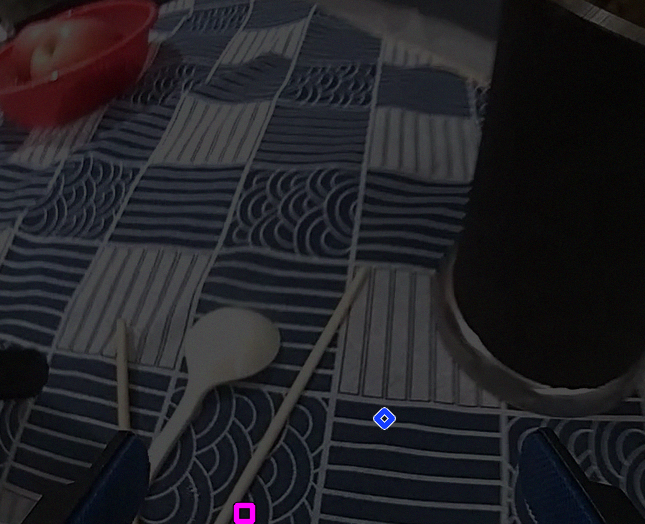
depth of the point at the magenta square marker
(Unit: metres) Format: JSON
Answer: {"estimate_m": 0.180}
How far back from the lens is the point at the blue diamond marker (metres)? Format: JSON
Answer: {"estimate_m": 0.205}
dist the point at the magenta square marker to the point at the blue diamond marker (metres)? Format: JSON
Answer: {"estimate_m": 0.071}
